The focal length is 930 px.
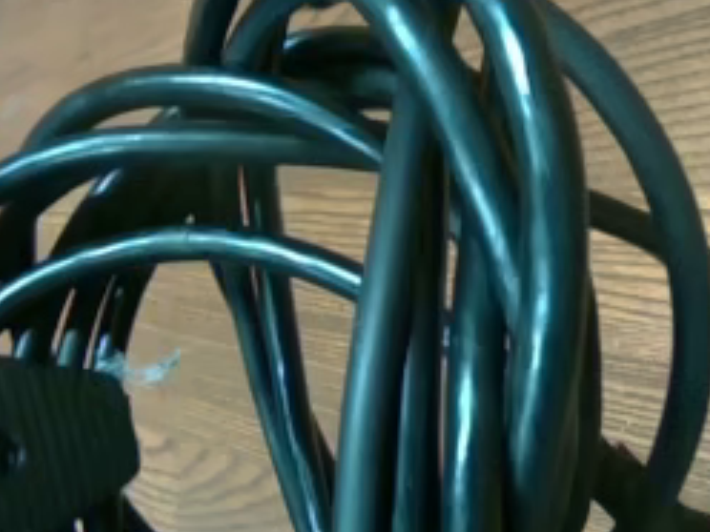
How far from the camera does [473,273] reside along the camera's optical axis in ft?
0.28

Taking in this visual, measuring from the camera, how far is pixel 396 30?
9.1 centimetres

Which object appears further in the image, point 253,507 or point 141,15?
point 141,15

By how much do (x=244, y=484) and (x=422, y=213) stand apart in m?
0.47

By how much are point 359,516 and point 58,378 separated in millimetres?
56

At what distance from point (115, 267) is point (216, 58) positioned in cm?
3.0

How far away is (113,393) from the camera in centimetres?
13.0

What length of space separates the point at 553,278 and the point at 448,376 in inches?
0.54

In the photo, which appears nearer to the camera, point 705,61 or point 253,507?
point 705,61

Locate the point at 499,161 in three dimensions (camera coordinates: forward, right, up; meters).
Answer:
(0.086, 0.014, 0.010)

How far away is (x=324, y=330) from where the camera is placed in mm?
521

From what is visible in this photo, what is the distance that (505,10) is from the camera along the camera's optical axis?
87 millimetres

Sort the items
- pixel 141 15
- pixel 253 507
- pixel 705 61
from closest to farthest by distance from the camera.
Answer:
1. pixel 705 61
2. pixel 253 507
3. pixel 141 15

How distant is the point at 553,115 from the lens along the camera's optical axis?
8.4cm

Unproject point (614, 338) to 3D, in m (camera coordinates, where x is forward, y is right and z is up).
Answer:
(0.391, 0.112, -0.032)

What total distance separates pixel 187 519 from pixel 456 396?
513mm

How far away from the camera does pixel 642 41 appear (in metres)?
0.42

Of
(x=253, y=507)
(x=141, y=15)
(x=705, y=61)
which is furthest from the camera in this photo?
(x=141, y=15)

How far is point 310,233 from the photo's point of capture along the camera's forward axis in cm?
55.2

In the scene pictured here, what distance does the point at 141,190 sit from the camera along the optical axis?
0.426 feet

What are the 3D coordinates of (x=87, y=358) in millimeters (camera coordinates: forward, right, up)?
(131, -36, -13)
